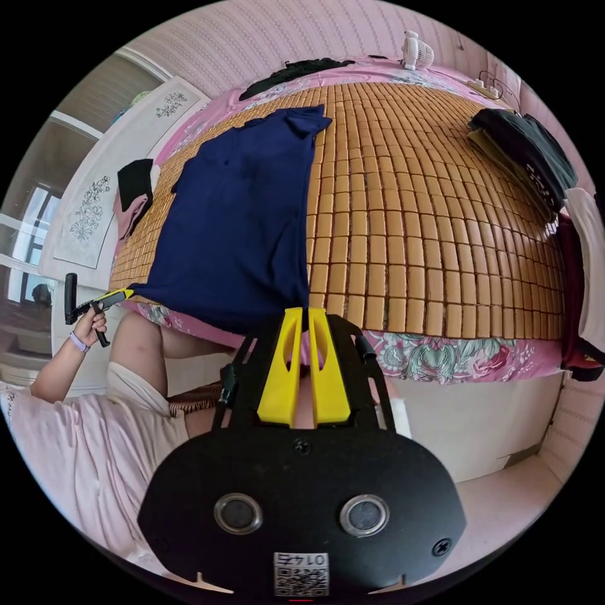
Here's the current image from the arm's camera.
Between the spot at column 428, row 299 and the spot at column 303, row 166, the one closer to the camera is the spot at column 428, row 299.
The range from the camera to the spot at column 325, row 452 is 42 mm.
The estimated distance from the spot at column 409, row 347 to the spot at column 325, row 452 is 194 mm.
The depth of the spot at column 409, row 347 is 191 mm.
The distance between the camera and the spot at column 176, row 423 comes out to 243 mm.
The depth at the spot at column 273, row 190 is 283 mm.
From where the picture was taken, the spot at column 312, row 225 is about 245 mm away.
Measured point to point, the spot at column 428, row 299 and the spot at column 176, row 423 are 459 mm apart.
